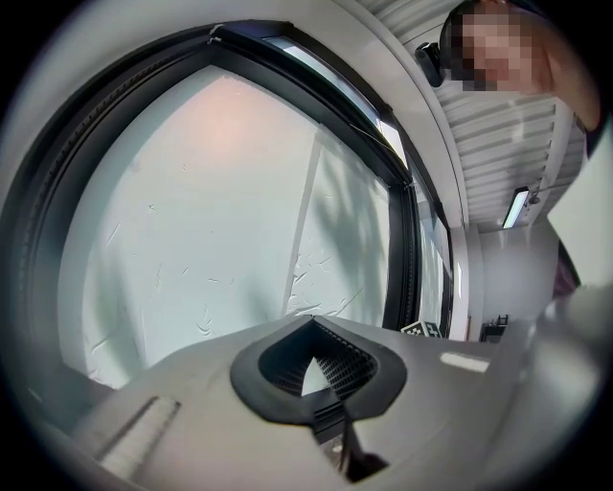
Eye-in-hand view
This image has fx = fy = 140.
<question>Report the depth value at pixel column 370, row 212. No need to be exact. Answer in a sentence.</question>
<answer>The camera is separated from pixel column 370, row 212 by 46 cm.</answer>
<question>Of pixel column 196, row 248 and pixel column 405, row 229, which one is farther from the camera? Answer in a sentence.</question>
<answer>Looking at pixel column 405, row 229 and pixel column 196, row 248, the one further back is pixel column 405, row 229.</answer>
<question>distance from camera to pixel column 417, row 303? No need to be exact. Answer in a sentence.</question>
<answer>The range from the camera to pixel column 417, row 303 is 40 cm.</answer>
